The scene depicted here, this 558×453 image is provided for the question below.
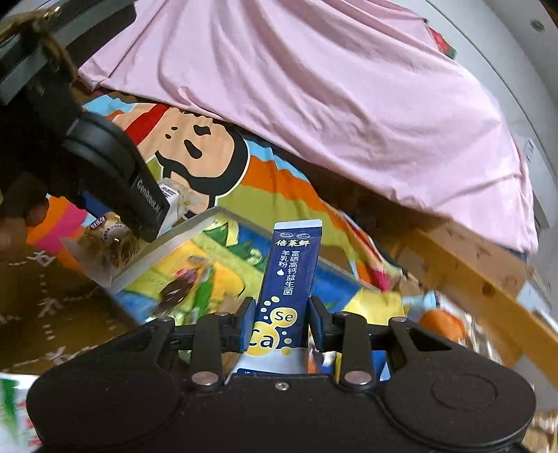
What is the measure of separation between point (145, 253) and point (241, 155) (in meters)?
0.305

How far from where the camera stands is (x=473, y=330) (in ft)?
1.063

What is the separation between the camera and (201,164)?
0.454 m

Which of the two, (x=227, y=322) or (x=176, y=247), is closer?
(x=227, y=322)

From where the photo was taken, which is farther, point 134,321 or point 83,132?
point 134,321

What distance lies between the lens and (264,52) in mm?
548

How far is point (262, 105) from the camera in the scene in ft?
1.788

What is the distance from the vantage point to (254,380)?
56 mm

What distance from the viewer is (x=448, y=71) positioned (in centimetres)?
48.7

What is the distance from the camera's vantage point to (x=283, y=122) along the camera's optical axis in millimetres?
544

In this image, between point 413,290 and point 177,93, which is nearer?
point 413,290

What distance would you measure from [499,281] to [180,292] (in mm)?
546

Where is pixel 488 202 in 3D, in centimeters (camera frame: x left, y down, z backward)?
(-54.7, -10.0, -52.6)

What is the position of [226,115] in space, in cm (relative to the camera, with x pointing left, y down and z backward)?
(12.4, -28.0, -52.9)

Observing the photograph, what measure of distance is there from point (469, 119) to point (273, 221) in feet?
1.908

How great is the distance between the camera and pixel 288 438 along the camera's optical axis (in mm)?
38

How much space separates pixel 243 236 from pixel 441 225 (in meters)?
0.484
